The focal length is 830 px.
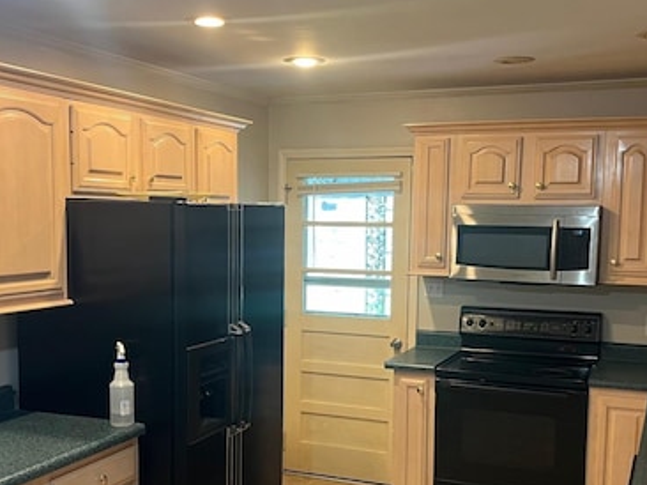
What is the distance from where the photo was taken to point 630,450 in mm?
3927

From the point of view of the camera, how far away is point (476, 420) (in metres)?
4.20

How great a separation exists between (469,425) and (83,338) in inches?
82.2

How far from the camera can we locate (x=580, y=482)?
403 centimetres

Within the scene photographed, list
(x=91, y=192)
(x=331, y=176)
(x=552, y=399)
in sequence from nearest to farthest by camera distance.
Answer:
(x=91, y=192) → (x=552, y=399) → (x=331, y=176)

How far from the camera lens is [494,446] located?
164 inches

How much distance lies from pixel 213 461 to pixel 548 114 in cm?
276

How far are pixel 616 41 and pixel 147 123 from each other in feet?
6.52

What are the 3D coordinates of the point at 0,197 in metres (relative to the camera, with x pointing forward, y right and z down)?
(2.74, -1.07, -0.15)

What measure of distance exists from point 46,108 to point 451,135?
7.66ft

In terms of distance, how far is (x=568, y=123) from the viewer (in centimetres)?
432

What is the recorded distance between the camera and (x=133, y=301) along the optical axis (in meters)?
2.98

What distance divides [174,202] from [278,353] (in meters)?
1.00

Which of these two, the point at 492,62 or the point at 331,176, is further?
the point at 331,176

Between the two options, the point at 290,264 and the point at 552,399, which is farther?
the point at 290,264

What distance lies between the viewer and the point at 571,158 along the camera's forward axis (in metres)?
4.34

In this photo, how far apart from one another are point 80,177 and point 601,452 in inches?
107

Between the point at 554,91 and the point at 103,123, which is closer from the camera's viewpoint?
the point at 103,123

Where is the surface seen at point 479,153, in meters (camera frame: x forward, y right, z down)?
(4.50, 0.84, -0.47)

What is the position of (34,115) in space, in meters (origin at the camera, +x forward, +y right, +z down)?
(2.86, -0.99, -0.43)

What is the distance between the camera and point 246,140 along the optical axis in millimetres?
5184

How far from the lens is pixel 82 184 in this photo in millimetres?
3103

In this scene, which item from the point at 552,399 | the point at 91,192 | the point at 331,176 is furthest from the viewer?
the point at 331,176
